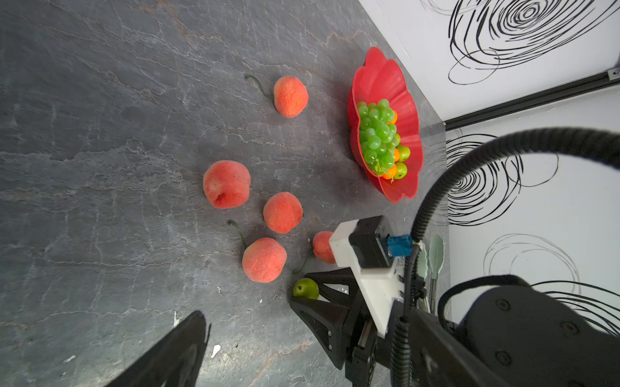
the red flower-shaped fruit bowl at (382, 76) forward distance from tips along the gripper's axis (inches):
15.7
the small green apple at (306, 289) forward distance from tips along the gripper's axis (inches):
4.7
the red flower-shaped fruit bowl at (382, 76) left-right offset from the gripper axis (inches; use signs: + is right):
5.8
